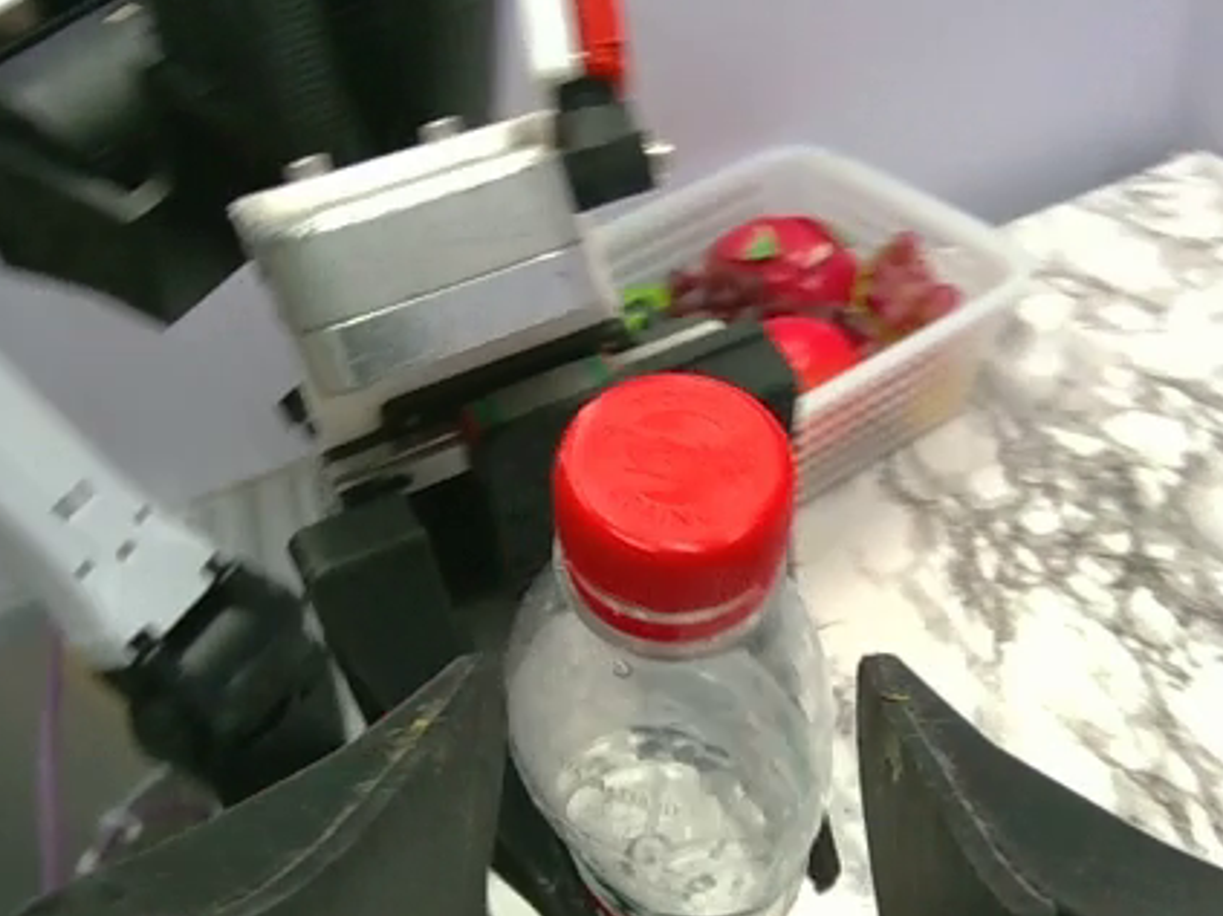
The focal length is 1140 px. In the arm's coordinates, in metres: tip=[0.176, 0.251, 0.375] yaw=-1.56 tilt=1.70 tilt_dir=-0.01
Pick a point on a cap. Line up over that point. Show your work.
Cap: at (675, 466)
Spot straight below the gripper: (678, 682)
Error right in the image: about 0.004 m
Error up in the image: about 0.013 m
Image right, in the arm's axes = (cos(yaw), sin(yaw)) = (cos(-1.56), sin(-1.56)) = (0.011, -1.000)
Image up, in the arm's axes = (-sin(yaw), cos(yaw)) = (1.000, 0.011)
Move = error right * image right + error up * image up = 0.004 * (0.011, -1.000) + 0.013 * (1.000, 0.011) = (0.013, -0.004) m
New position = tip + move = (0.176, 0.251) + (0.013, -0.004) = (0.189, 0.247) m
Distance to move = sqrt(0.013^2 + (-0.004)^2) = 0.014 m
Lined up to begin with (within 0.02 m)? 0.014 < 0.02, so yes
